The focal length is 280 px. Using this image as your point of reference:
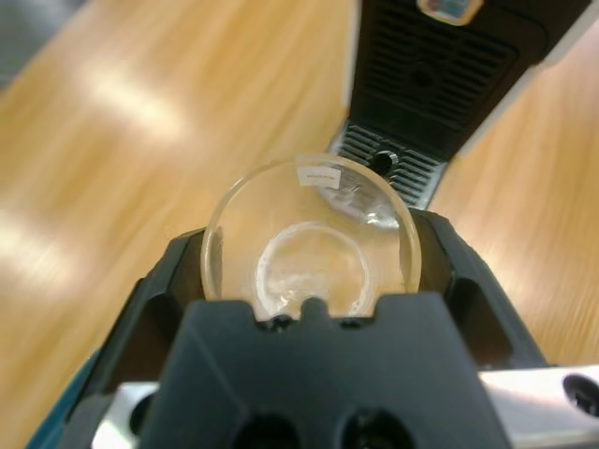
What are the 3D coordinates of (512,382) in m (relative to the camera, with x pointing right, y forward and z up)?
(0.036, 0.047, -0.024)

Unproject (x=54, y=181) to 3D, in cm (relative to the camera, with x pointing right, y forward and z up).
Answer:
(-21.9, 23.9, 5.3)

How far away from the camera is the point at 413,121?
18.8cm

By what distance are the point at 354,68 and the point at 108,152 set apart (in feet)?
0.719

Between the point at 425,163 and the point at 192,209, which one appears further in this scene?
the point at 192,209

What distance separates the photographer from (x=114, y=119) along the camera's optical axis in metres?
0.253

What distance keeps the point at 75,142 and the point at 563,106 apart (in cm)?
44.5

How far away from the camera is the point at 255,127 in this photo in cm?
24.7

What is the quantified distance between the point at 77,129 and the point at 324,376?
32.2 centimetres

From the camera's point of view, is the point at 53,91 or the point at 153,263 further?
the point at 53,91

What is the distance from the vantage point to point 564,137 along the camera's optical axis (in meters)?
0.238

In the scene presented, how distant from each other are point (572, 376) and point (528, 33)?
136mm

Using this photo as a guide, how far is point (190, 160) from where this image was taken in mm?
240

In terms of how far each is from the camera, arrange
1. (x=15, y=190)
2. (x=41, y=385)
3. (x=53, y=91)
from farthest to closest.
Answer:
(x=53, y=91), (x=15, y=190), (x=41, y=385)

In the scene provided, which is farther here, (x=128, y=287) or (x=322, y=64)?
(x=322, y=64)

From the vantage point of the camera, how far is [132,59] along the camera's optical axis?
0.270 m

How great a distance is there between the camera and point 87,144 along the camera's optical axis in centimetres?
24.7

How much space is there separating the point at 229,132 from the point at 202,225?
0.290 ft

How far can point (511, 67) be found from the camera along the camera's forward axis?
128mm

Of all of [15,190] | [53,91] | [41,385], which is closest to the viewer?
[41,385]

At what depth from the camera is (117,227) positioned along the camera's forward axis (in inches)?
8.94

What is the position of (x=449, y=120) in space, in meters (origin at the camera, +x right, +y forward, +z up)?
(0.090, 0.174, 0.077)

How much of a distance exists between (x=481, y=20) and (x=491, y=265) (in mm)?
162
